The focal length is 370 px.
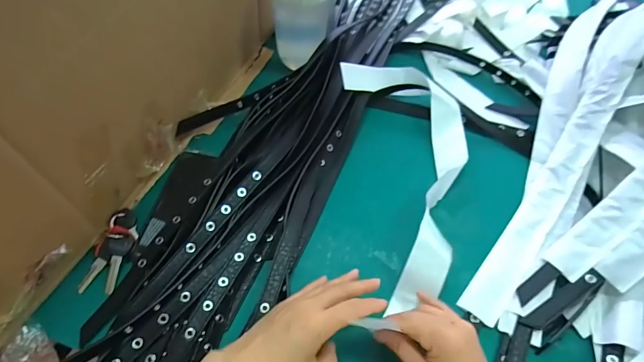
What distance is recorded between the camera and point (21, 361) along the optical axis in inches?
15.17

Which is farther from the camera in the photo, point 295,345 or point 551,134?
point 551,134

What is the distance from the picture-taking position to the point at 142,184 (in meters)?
0.49

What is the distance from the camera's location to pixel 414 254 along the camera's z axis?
16.69 inches

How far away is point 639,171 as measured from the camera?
1.459 feet

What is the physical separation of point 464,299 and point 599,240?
0.562 feet

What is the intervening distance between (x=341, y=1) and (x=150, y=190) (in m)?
0.49

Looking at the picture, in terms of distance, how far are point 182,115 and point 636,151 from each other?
1.975 ft

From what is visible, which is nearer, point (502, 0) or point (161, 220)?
point (161, 220)

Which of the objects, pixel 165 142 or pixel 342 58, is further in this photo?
pixel 342 58

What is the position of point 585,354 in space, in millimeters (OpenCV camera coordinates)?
(288, 190, 406)

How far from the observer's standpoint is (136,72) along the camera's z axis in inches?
16.96

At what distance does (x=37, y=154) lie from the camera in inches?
13.18

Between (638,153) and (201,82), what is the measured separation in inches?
23.26

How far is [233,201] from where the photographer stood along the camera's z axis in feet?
1.50

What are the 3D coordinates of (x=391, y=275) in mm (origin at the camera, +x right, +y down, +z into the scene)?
(85, 115, 452)

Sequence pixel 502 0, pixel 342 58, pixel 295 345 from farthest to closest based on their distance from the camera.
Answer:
pixel 502 0
pixel 342 58
pixel 295 345

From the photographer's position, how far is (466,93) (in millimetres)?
630

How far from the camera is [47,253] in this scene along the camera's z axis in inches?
15.41

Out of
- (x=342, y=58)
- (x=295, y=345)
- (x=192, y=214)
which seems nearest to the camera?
(x=295, y=345)

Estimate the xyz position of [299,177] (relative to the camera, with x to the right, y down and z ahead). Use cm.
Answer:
(-3.0, -0.5, 49.3)

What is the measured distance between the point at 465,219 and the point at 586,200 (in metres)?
0.17

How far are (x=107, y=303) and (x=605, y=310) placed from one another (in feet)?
1.84
